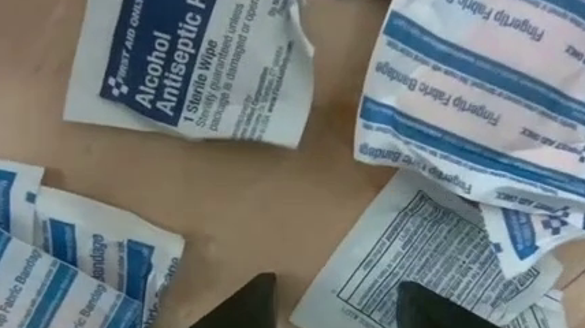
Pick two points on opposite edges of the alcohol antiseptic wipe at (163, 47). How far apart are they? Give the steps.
Real size ~ 4.8 cm
Endpoints: (80, 40), (312, 61)
Size in the image = sqrt((312 - 80)**2 + (61 - 40)**2) = 233 px
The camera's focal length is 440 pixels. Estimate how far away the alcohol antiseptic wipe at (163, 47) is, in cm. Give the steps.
Distance from the camera = focal length * real size / size in the image = 440 * 4.8 / 233 = 9.1 cm
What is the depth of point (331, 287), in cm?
11.0
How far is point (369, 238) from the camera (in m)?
0.11
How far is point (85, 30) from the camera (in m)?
0.09
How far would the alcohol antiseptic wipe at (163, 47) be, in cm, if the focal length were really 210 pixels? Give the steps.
Distance from the camera = focal length * real size / size in the image = 210 * 4.8 / 233 = 4.3 cm
